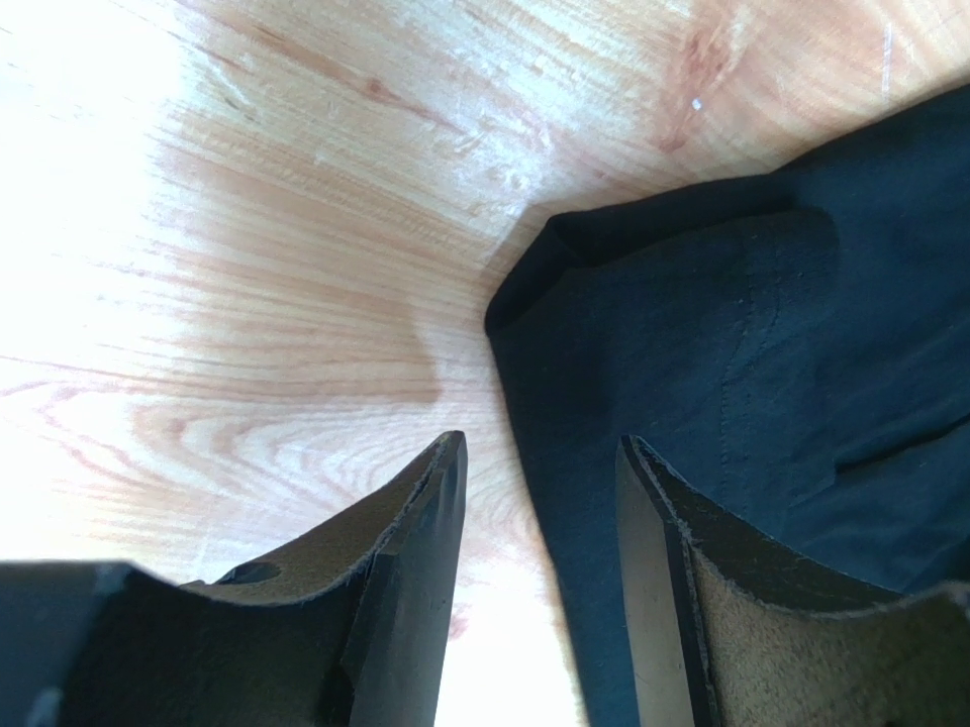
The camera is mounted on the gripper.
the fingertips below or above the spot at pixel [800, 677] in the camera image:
above
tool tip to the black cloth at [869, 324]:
12.0 cm
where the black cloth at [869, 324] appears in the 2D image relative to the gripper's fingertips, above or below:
above
